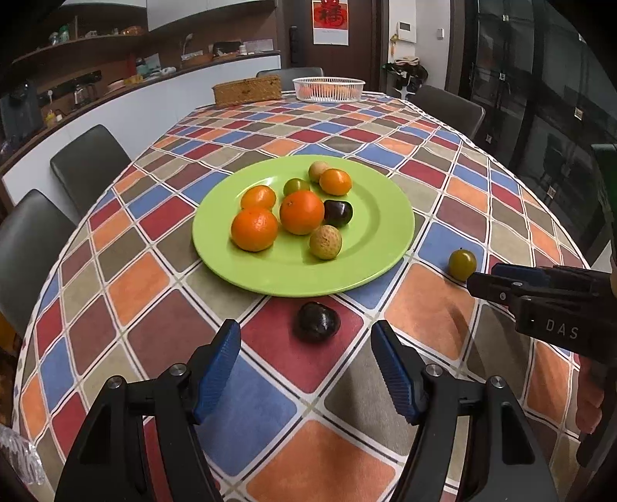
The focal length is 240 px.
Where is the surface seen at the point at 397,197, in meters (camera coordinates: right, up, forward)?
(0.098, 0.070, 0.234)

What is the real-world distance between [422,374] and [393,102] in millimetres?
952

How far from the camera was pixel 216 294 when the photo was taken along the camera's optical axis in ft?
0.60

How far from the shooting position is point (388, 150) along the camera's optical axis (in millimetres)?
366

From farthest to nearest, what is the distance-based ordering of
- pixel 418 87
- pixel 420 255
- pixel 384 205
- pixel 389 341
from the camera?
pixel 418 87 → pixel 384 205 → pixel 420 255 → pixel 389 341

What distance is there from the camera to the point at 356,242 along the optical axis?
20.9cm

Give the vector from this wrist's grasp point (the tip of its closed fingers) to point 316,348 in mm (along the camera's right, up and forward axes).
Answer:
(7, -23, 22)

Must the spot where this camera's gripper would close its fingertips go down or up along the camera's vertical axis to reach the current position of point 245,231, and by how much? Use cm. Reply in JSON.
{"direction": "up", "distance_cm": 6.0}

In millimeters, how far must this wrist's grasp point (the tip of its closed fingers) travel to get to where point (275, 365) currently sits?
41

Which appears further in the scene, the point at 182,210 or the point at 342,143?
the point at 342,143

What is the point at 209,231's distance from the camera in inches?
8.22

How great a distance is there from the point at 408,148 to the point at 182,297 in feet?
1.41

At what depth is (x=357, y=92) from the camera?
2.193 ft

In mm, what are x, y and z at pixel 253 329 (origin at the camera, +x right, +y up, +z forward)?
(-37, -48, 163)

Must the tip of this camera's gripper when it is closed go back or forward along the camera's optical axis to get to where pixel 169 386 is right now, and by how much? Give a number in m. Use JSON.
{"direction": "back", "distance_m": 0.065}

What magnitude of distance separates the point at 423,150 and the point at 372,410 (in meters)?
0.44

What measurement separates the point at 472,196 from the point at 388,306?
0.25 metres

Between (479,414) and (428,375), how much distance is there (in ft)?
0.09

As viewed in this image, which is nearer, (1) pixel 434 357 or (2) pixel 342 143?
(1) pixel 434 357

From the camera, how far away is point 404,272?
0.19m

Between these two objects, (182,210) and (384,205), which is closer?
(384,205)

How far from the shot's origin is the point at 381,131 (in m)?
0.44

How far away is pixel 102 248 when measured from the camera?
9.18 inches

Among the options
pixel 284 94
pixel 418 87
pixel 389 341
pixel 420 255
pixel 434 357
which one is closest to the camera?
pixel 389 341

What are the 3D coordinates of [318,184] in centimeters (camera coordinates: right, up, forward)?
(1.5, 9.4, 27.3)

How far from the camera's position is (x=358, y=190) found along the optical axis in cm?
26.0

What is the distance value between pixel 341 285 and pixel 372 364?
0.192 feet
